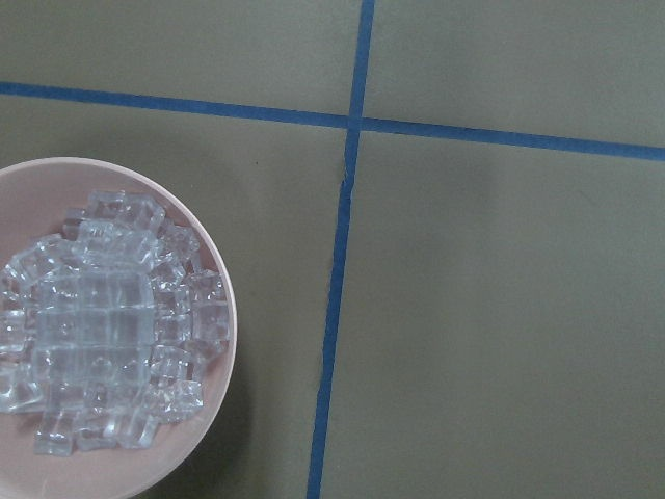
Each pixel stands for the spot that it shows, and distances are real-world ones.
- measured distance the spot at pixel <147, 97> to the spot at pixel <306, 227>: 6.4 in
- the spot at pixel <24, 403> / the spot at pixel <502, 358> distance: 13.0 in
- the spot at pixel <624, 288> range from camera: 14.3 in
- straight-line distance the spot at pixel <132, 132> to the spot at pixel <624, 288>: 15.6 in
- distance camera to the spot at pixel <132, 132>: 14.8 in
- the spot at pixel <306, 227> z distance from camera: 14.6 in
